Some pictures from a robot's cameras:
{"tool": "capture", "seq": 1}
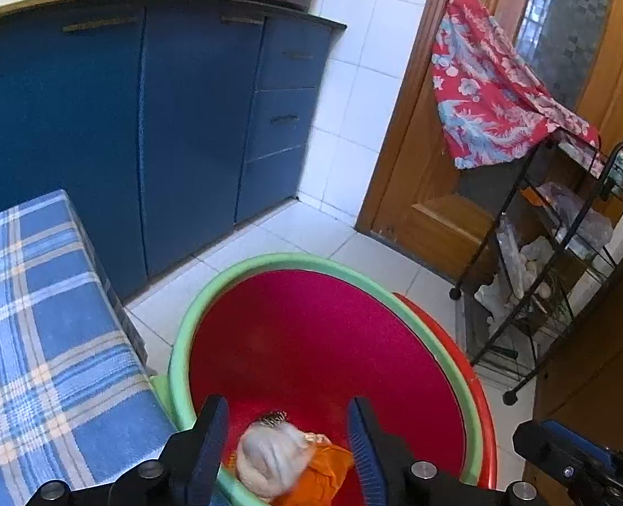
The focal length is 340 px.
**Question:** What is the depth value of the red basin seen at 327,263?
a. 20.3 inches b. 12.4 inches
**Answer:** b

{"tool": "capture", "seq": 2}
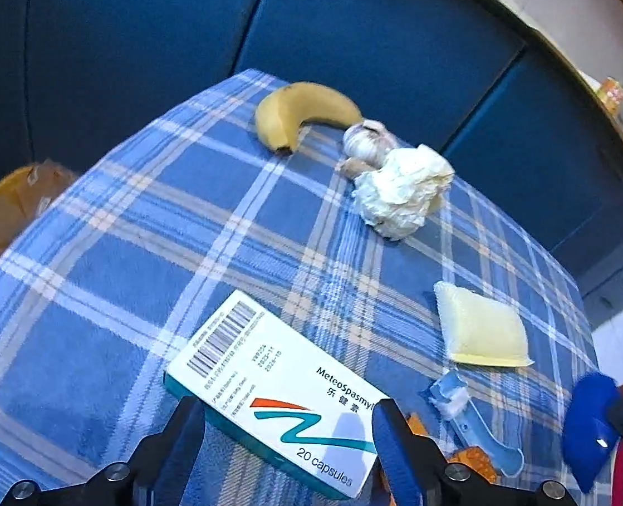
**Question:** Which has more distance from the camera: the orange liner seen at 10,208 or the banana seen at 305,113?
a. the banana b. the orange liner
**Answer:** b

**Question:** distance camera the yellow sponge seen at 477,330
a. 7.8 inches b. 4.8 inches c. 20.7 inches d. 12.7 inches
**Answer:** a

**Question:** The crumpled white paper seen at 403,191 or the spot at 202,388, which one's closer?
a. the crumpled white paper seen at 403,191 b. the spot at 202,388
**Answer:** b

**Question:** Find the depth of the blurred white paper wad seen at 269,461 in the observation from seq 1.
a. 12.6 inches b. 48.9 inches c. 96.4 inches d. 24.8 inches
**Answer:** a

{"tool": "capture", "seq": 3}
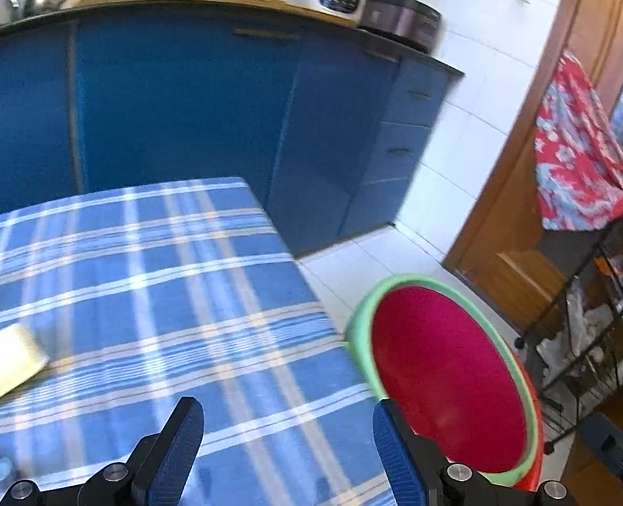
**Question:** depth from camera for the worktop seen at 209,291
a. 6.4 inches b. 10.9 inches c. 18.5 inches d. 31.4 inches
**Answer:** b

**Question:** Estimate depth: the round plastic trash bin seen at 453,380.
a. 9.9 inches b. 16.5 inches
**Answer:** b

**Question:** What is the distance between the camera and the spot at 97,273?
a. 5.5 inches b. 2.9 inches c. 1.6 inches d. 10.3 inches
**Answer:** d

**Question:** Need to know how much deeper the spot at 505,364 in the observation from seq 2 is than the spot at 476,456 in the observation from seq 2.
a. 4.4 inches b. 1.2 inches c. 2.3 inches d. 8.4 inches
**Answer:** c

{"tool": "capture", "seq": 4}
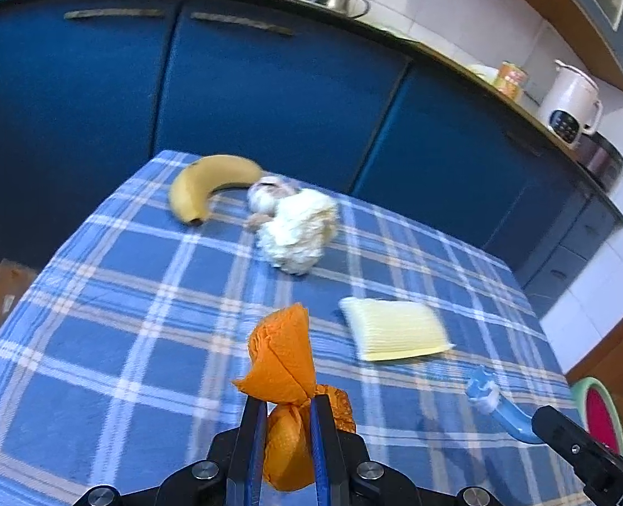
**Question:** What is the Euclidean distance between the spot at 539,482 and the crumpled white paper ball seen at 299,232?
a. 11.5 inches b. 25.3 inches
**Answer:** a

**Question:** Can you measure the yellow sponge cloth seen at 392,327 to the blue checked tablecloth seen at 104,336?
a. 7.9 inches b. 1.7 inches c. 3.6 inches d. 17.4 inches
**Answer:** a

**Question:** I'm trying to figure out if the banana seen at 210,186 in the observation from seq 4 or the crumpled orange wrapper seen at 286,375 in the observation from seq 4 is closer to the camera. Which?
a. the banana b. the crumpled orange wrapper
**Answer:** b

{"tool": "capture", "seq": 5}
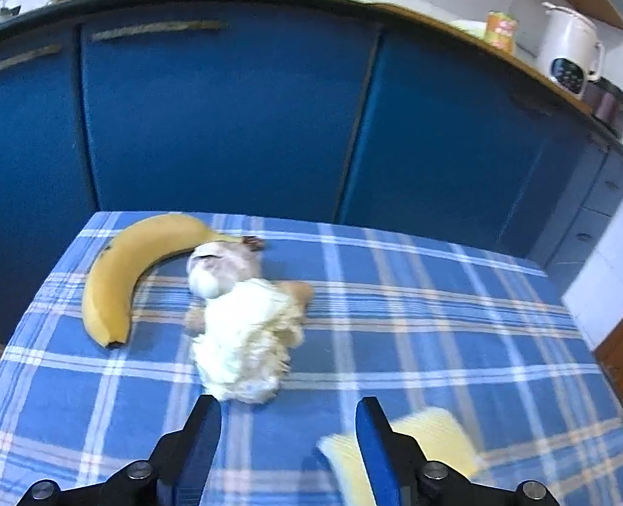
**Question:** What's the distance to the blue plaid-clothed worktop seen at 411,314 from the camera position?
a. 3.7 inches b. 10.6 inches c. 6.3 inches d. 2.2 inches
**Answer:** b

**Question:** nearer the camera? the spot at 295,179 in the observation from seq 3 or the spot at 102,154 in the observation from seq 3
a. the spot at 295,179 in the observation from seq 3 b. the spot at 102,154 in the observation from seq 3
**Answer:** b

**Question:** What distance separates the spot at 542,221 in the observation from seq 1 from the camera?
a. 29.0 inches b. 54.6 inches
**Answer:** a

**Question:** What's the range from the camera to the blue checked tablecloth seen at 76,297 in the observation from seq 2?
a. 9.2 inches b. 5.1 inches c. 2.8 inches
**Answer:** b

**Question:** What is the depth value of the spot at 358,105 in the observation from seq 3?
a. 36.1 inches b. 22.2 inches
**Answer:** a

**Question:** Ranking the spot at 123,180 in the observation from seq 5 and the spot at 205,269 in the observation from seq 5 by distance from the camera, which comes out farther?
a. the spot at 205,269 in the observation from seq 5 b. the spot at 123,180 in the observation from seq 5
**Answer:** b

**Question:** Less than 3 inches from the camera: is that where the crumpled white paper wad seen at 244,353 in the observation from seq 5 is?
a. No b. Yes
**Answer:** a

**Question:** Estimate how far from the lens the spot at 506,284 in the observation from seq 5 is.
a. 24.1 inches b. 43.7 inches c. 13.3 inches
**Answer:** c

